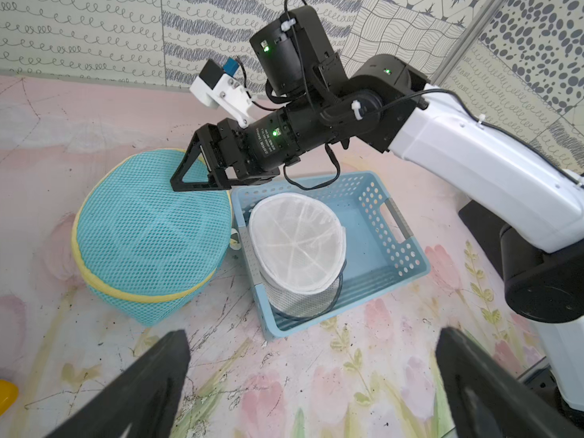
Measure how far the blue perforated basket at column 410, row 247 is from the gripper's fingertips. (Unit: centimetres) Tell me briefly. The blue perforated basket at column 410, row 247 sits 42.9 centimeters from the gripper's fingertips.
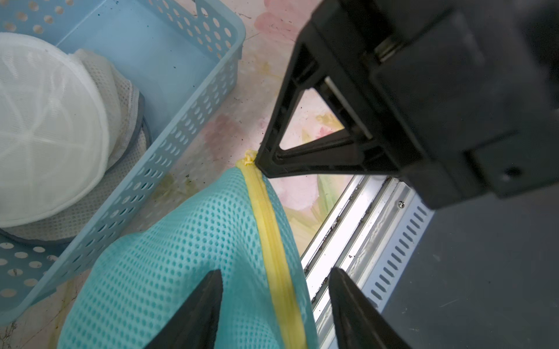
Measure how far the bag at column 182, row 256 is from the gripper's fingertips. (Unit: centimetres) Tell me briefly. The bag at column 182, row 256 sits 4.7 centimeters from the gripper's fingertips.
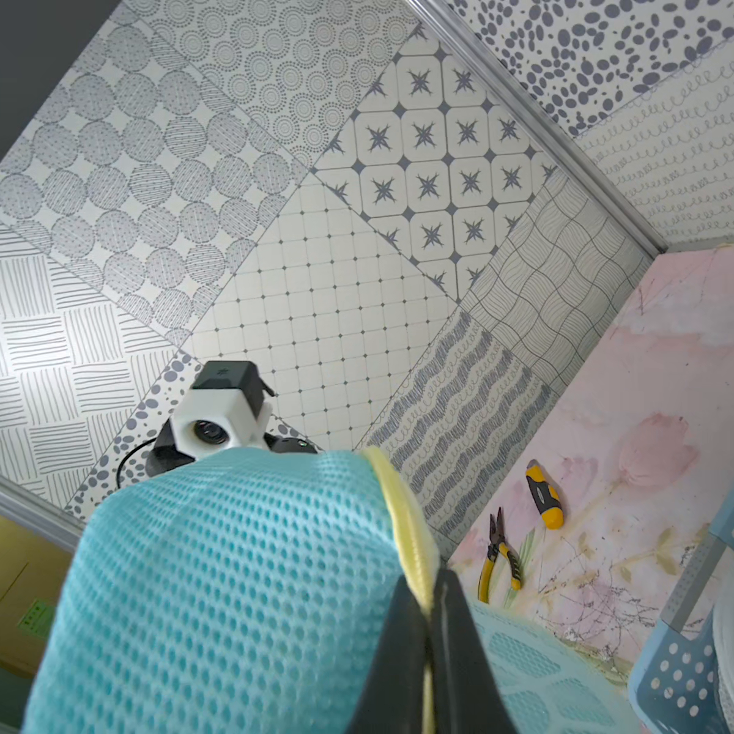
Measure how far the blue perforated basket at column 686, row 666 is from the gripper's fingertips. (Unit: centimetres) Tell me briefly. The blue perforated basket at column 686, row 666 sits 38.0 centimeters from the gripper's fingertips.
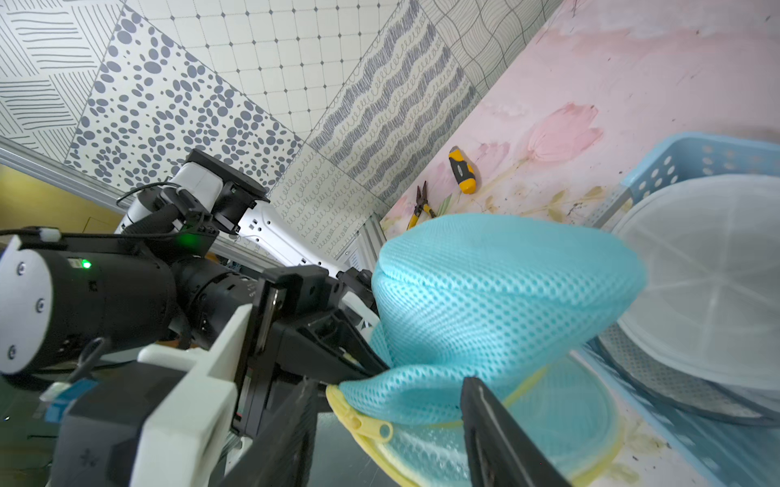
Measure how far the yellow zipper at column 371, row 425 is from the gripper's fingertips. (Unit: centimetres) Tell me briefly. The yellow zipper at column 371, row 425 sits 5.4 centimeters from the gripper's fingertips.
